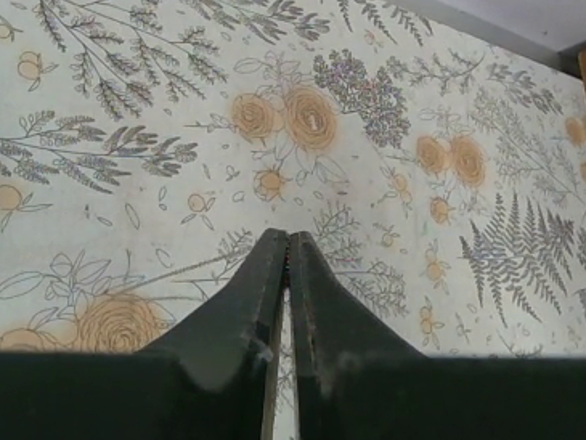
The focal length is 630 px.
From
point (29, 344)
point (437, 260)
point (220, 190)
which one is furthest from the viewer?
point (437, 260)

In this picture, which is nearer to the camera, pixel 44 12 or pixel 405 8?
pixel 44 12

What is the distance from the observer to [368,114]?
40.3 centimetres

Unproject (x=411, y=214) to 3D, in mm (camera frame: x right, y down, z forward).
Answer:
(77, -4, 406)

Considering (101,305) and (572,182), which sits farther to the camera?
(572,182)

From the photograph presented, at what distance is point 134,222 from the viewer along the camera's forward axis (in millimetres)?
289

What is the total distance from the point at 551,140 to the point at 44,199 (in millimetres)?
433

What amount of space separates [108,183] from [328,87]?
16.0 centimetres

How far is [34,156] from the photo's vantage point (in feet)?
0.878

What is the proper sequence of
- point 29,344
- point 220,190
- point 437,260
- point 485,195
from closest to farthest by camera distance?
point 29,344
point 220,190
point 437,260
point 485,195

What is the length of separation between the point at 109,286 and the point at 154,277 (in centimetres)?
2.2

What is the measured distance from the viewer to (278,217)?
13.40 inches

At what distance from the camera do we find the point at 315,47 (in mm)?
387

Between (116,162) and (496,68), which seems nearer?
(116,162)

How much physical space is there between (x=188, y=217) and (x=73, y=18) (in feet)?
0.363

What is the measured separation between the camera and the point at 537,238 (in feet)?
1.601

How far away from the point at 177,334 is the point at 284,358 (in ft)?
0.162

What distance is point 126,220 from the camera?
0.287 metres

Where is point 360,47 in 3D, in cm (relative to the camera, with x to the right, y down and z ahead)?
(4.5, -11.6, 41.3)

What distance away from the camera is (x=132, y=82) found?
30.4cm

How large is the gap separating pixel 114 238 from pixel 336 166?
14.7 cm

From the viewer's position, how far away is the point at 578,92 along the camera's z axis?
0.594 m

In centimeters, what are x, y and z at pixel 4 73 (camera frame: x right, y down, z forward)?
(-12.6, -6.4, 26.7)
